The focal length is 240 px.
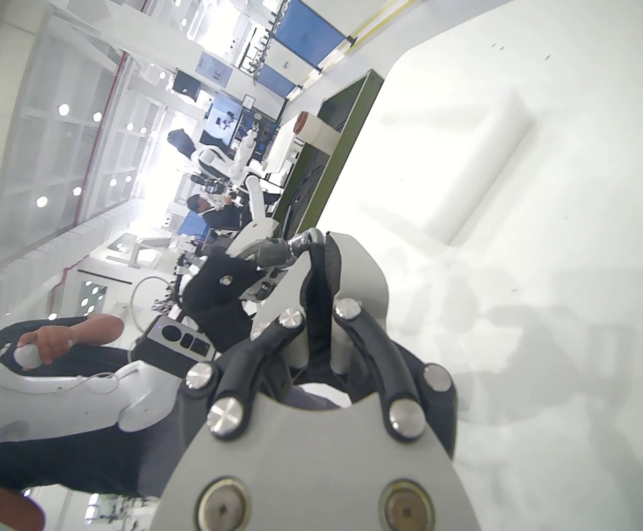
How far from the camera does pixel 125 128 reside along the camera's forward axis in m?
5.244

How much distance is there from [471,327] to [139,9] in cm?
679.7

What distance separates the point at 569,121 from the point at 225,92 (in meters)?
6.018

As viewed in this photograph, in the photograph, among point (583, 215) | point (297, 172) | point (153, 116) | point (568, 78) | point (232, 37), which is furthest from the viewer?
point (153, 116)

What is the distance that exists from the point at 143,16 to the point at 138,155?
114.74 inches

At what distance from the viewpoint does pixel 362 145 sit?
48.4cm

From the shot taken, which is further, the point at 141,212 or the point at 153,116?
the point at 141,212

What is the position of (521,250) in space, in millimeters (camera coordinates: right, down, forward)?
(181, -5, 209)

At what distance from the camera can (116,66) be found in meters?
4.544

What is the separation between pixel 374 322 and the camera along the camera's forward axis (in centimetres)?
8.2

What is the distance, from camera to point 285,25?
11.490 feet

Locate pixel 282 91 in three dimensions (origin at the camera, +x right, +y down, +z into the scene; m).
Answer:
(-0.824, -3.637, 5.198)

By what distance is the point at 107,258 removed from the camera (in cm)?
583.2

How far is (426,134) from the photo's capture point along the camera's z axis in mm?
339

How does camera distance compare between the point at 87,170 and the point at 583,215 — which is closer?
the point at 583,215

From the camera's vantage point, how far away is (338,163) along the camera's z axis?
65.8 centimetres

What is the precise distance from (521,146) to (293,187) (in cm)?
82.5

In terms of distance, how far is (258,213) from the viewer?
7.539 feet

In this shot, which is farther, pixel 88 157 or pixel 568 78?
pixel 88 157

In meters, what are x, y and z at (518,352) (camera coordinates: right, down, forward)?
(0.162, 0.079, 0.188)

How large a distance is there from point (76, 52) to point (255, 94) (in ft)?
10.431

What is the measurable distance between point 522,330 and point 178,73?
6.224m

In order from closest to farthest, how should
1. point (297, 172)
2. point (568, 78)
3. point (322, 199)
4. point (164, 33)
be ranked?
point (568, 78) < point (322, 199) < point (297, 172) < point (164, 33)
